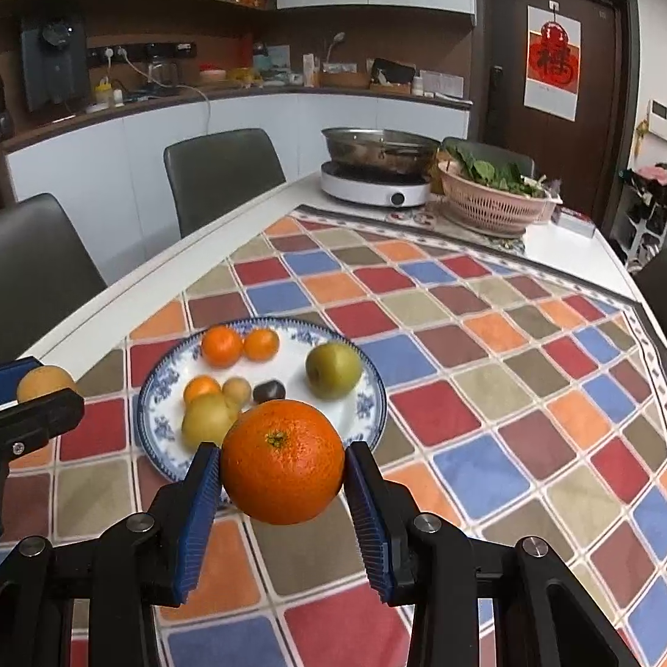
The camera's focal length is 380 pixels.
Please say whether the orange @ (282, 458) is too wide for gripper fingers that open to 9 cm. True or false? -> False.
In the image, should the pink basket @ (498, 213) move up or down to reach the plate @ (356, 414)? -> down
depth relative to the camera, the pink basket @ (498, 213) vs the plate @ (356, 414): farther or closer? -> farther
Could you check if the pink basket @ (498, 213) is to the left or right of the plate @ (356, 414) in this image? -> right
With respect to the orange @ (282, 458), is the pink basket @ (498, 213) on the right or the left as seen in the photo? -> right
Thinking about the pink basket @ (498, 213), would the orange @ (282, 458) need to go farther away from the camera or closer to the camera to end up in the same spot? -> farther
